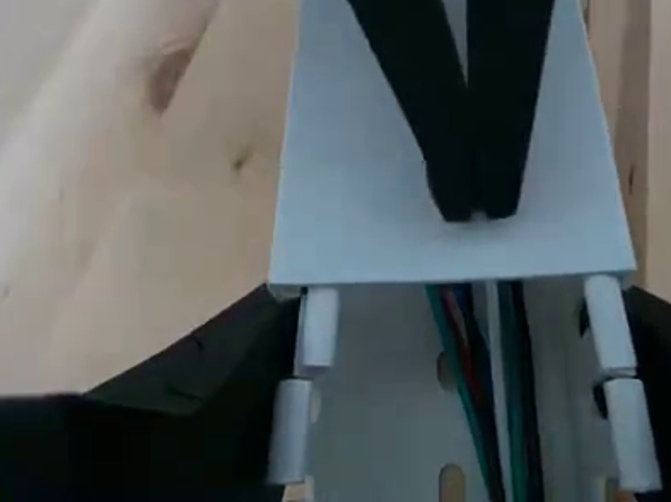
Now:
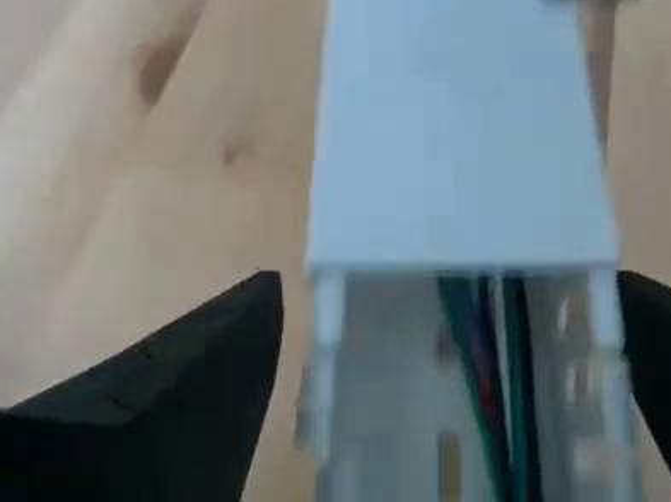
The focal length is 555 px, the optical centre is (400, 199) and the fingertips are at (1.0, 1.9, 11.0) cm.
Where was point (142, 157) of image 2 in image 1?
[150, 168]
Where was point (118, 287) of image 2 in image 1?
[122, 307]
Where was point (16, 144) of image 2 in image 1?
[24, 159]
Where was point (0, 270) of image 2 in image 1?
[2, 290]
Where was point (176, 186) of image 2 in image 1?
[183, 199]
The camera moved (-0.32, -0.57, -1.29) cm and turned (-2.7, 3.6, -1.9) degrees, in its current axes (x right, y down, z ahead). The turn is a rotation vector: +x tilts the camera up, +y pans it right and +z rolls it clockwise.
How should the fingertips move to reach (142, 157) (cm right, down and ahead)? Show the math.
Same point in image 1: (150, 168)
Lens distortion: small
Corrected for the turn = (150, 168) rotated by (2.7, -3.6, 1.9) degrees = (107, 131)
Shift in x = 107 - 142 = -35 px
Pixels from centre = 107 - 400 = -293 px
Depth = (focal length × move right - pixels from centre × move ahead) / shift = (555 × (-0.32) - (-293) × (-1.29)) / (-35) = (-177.6 - 377.97) / (-35) = -555.57 / (-35) = 15.9 cm
Right of the camera = (x - centre x) × depth / focal length = (142 - 400) × 15.9 / 555 = -7.4 cm
Down from the camera = (y - centre y) × depth / focal length = (157 - 199) × 15.9 / 555 = -1.2 cm
Offset = (right, down, depth) - fingertips = (-7.4, -1.2, 15.9) - (1.0, 1.9, 11.0) = (-8.4, -3.1, 4.9) cm
If I closed now, would that point be between the fingertips? no
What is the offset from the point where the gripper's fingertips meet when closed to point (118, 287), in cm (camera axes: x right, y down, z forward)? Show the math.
Same point in image 1: (122, 307)
Lens distortion: small
Corrected for the turn = (122, 307) rotated by (2.7, -3.6, 1.9) degrees = (76, 273)
Shift in x = 76 - 118 = -42 px
Pixels from centre = 76 - 400 = -324 px
Depth = (focal length × move right - pixels from centre × move ahead) / shift = (555 × (-0.32) - (-324) × (-1.29)) / (-42) = (-177.6 - 417.96) / (-42) = -595.56 / (-42) = 14.2 cm
Right of the camera = (x - centre x) × depth / focal length = (118 - 400) × 14.2 / 555 = -7.2 cm
Down from the camera = (y - centre y) × depth / focal length = (287 - 199) × 14.2 / 555 = 2.3 cm
Offset = (right, down, depth) - fingertips = (-7.2, 2.3, 14.2) - (1.0, 1.9, 11.0) = (-8.2, 0.4, 3.2) cm
If I closed now, would that point be between the fingertips? no
